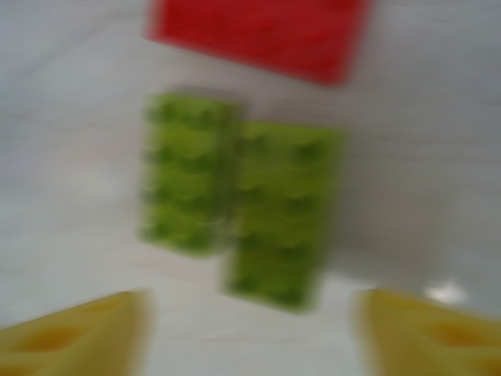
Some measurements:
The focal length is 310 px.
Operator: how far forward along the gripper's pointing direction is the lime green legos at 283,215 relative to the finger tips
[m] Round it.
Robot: 0.02
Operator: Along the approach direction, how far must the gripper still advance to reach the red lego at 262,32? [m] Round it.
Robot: 0.03
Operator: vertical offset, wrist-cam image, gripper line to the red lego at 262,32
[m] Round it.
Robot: 0.07 up
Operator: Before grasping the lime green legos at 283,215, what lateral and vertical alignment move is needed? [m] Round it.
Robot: 0.01 right, 0.02 up
